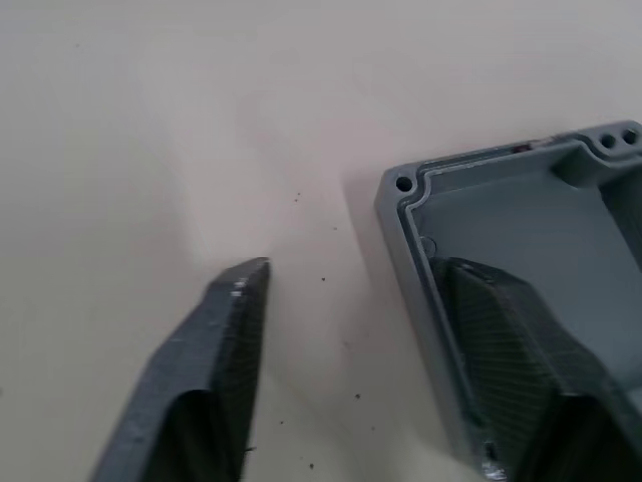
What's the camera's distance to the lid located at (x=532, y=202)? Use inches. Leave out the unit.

4.3

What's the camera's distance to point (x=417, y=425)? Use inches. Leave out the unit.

3.7

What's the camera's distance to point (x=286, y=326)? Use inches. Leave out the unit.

3.9

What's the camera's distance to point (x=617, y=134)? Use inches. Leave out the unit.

3.9

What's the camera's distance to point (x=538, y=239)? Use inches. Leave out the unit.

4.2

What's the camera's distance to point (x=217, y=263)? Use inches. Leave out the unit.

4.1

